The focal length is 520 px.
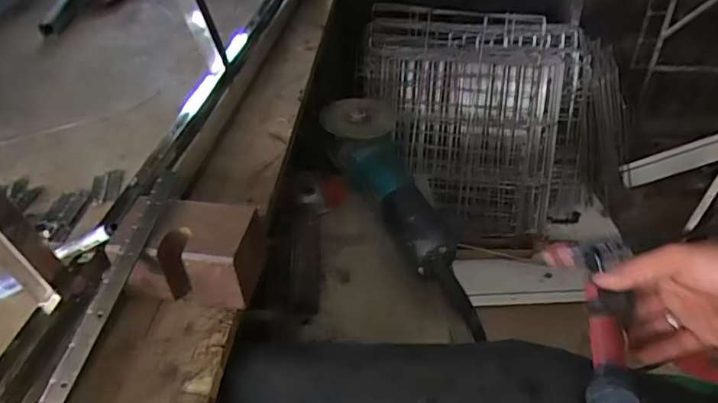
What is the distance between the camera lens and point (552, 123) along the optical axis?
5.118ft

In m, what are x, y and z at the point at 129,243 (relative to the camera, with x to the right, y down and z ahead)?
(-0.179, 0.033, 0.410)

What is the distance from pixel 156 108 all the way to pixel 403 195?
373 mm

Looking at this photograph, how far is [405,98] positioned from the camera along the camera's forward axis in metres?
1.51

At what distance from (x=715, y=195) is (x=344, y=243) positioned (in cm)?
126.4

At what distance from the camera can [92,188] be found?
1.853ft

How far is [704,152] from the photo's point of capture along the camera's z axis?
1.75 m

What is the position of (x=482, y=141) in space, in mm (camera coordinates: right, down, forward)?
(363, -177, 1544)

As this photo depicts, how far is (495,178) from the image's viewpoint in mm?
1535

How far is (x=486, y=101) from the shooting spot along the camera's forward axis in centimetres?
155.6

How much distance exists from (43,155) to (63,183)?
2.42 inches

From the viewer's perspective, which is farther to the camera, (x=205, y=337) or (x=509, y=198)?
(x=509, y=198)

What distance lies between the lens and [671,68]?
1803 mm

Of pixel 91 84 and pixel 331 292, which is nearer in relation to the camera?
pixel 331 292

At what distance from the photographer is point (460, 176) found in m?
1.53

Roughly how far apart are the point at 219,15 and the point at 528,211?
1.02m

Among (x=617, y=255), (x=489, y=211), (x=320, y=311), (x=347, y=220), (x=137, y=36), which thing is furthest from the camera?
(x=489, y=211)

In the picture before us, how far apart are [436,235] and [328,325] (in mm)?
158

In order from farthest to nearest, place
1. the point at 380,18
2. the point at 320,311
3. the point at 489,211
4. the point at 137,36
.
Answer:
the point at 489,211
the point at 380,18
the point at 137,36
the point at 320,311

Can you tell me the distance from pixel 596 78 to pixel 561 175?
0.30 m

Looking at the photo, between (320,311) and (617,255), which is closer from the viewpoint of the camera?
(617,255)

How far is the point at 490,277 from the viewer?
1397mm

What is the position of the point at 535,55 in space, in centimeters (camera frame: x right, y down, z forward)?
(53.0, -43.8, 157.1)
